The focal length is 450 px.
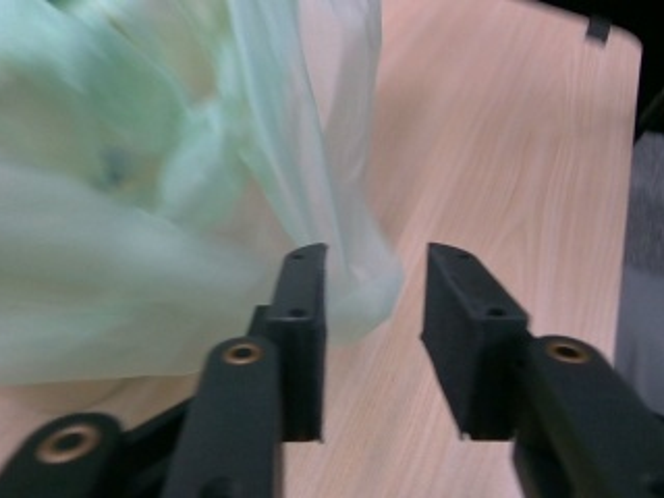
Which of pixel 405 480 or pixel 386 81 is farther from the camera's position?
pixel 386 81

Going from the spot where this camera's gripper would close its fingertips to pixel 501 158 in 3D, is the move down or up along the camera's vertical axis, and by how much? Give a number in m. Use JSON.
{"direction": "up", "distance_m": 0.070}

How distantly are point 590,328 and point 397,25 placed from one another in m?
0.304

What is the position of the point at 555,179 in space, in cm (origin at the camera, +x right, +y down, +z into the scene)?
(15.2, -4.8, 30.3)

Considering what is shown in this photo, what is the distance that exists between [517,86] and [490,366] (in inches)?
13.93

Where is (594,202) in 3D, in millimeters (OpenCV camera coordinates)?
(175, -31, 295)

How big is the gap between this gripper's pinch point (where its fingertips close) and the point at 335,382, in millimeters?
107

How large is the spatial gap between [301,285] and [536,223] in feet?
0.766

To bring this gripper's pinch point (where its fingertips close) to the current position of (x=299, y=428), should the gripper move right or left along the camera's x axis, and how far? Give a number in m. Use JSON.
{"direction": "left", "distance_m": 0.017}

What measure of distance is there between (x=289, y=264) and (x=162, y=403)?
0.129m

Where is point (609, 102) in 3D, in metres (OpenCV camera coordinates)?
(0.230, -0.122, 0.367)

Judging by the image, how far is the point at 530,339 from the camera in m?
0.072

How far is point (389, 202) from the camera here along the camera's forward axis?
274mm

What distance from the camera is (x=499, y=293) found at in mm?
80

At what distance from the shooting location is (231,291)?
0.591ft

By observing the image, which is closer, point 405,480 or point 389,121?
point 405,480

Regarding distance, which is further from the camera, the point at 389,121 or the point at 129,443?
the point at 389,121

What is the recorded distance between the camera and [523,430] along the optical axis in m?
0.069

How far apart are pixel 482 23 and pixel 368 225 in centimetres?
28.8

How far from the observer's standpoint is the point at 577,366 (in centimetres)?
6.5

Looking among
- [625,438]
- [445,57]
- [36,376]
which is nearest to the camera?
[625,438]

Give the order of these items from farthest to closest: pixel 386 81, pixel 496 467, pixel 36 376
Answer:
pixel 386 81
pixel 496 467
pixel 36 376

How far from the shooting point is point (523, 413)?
0.069 m

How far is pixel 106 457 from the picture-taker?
0.178ft

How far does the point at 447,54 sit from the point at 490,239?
0.199 m

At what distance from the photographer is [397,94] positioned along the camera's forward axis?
1.114ft

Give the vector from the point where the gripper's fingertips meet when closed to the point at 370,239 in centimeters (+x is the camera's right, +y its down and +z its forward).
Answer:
(1.0, -1.3, 13.7)
